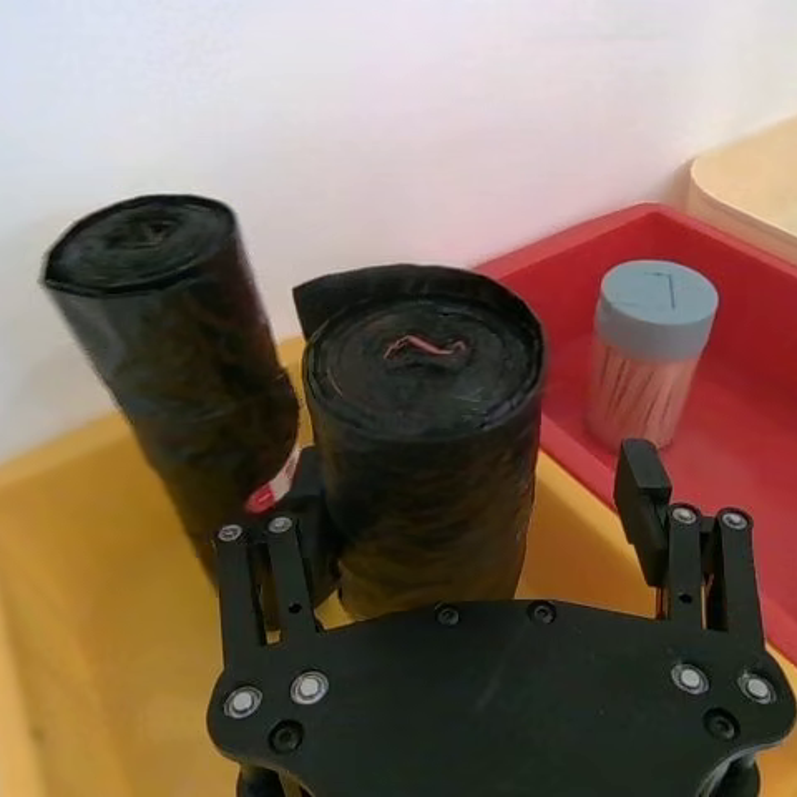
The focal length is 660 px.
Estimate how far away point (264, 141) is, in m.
0.233
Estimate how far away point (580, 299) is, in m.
0.367
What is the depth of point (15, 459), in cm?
23.3
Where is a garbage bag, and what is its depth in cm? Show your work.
Position in the image: (422, 357)
Opposite edges: (319, 449), (538, 419)
Apparent size = √((538 - 319)² + (449 - 419)²) = 221 px
True size ≈ 4.1 cm
Depth = focal length · true size / apparent size = 660 · 4.1 / 221 = 12.2 cm
